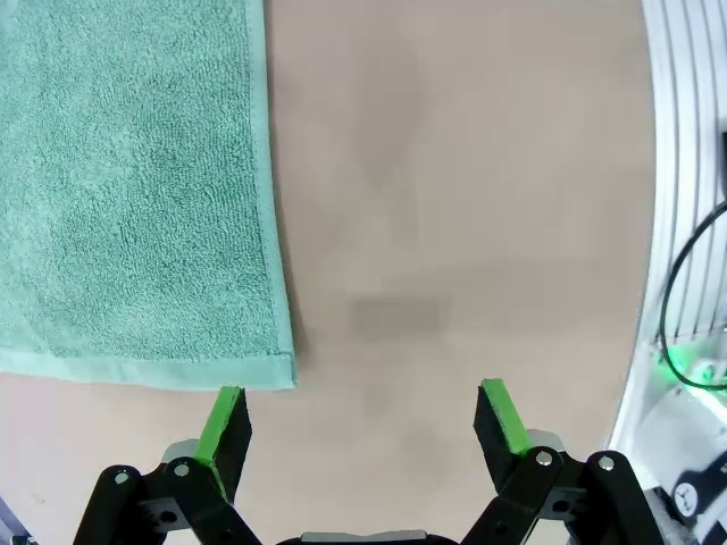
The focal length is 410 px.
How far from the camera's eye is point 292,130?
162 mm

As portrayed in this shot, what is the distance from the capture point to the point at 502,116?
0.157 metres

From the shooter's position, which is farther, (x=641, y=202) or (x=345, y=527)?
(x=345, y=527)

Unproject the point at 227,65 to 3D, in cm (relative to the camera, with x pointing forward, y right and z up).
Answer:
(15.1, -5.7, 9.0)

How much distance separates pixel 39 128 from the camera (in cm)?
15.9

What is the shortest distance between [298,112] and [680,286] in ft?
1.283

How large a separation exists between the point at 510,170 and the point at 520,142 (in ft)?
0.044

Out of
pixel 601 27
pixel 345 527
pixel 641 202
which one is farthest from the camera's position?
pixel 345 527

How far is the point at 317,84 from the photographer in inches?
6.10

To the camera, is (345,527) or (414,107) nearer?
(414,107)

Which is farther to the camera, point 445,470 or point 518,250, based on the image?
point 445,470

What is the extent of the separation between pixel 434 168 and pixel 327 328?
0.289 feet

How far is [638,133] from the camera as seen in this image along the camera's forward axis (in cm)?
15.4

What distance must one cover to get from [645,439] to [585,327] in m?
0.310

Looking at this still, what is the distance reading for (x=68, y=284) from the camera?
190 mm

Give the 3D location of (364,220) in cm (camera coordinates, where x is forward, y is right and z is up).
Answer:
(17.5, 0.1, 2.5)

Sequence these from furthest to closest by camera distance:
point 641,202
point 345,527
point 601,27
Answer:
point 345,527 → point 641,202 → point 601,27

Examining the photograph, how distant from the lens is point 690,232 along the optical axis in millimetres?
309

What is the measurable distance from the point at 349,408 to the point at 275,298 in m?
0.071

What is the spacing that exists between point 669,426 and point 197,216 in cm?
47.3

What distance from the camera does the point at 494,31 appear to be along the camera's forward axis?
0.144 metres

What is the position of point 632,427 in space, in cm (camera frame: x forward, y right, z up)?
(38.3, 31.1, -17.0)

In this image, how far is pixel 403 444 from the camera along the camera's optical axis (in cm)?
21.9
